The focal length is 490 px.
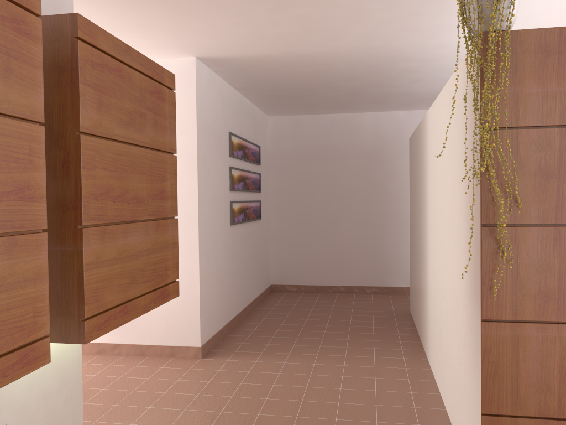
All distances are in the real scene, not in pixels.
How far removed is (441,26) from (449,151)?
3.52 ft

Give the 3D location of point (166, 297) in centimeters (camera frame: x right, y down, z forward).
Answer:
(-60, 43, 250)

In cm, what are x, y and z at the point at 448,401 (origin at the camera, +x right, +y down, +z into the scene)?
(100, 114, 296)

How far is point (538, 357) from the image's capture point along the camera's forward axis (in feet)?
6.65

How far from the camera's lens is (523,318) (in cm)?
203

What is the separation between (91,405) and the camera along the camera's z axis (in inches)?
125

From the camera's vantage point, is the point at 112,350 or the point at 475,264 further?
the point at 112,350

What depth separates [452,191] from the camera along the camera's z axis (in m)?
2.74

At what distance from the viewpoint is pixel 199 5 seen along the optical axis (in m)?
2.96

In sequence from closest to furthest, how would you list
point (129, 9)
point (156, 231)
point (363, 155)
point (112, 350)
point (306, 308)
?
point (156, 231) → point (129, 9) → point (112, 350) → point (306, 308) → point (363, 155)

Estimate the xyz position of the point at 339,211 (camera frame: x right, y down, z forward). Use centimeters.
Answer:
(78, -1, 685)

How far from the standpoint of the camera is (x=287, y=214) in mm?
6977

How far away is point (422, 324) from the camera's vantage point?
4381mm

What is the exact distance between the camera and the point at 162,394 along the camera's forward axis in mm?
3340

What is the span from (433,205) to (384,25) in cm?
131

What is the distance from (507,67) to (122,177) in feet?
5.39

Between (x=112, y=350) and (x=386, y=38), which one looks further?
(x=112, y=350)

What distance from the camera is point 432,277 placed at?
12.0 feet

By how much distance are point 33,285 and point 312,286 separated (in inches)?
221

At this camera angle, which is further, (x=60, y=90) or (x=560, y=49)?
(x=560, y=49)

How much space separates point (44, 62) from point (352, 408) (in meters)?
2.56

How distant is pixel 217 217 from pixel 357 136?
295cm

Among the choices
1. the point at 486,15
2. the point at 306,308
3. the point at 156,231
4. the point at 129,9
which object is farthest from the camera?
the point at 306,308
